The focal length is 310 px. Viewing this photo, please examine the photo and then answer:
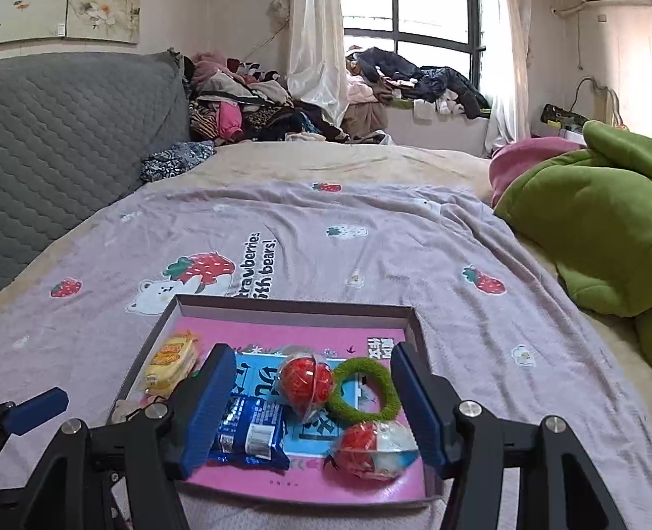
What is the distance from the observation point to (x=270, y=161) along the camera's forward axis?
3.677 feet

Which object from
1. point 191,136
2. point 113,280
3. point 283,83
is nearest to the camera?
point 113,280

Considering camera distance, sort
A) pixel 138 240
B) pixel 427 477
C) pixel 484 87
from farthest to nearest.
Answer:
pixel 484 87 > pixel 138 240 > pixel 427 477

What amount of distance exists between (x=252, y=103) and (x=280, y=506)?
1848 millimetres

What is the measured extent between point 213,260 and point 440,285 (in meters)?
0.36

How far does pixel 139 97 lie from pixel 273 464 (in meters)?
1.36

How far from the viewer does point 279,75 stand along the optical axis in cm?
209.7

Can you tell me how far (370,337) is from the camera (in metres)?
0.35

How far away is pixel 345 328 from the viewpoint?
364 millimetres

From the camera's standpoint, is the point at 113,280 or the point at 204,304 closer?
the point at 204,304

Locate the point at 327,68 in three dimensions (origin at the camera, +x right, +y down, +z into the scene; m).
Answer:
(0.022, -1.434, 1.945)

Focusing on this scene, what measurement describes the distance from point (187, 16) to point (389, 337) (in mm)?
2450

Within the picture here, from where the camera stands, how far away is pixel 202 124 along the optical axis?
1421mm

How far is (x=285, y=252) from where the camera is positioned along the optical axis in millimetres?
504

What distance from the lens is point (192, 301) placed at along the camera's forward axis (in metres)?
0.37

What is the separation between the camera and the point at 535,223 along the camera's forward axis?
526 millimetres

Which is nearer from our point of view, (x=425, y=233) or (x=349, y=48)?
(x=425, y=233)

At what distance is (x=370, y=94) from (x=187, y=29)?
1.53 meters

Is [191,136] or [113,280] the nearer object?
[113,280]

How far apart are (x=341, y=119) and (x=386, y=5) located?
1.72 metres

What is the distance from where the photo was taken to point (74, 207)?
687mm

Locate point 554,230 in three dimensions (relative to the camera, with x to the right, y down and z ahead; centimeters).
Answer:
(45.1, -6.9, 48.6)

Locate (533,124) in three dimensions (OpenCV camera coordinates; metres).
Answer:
(1.975, -1.328, 2.228)
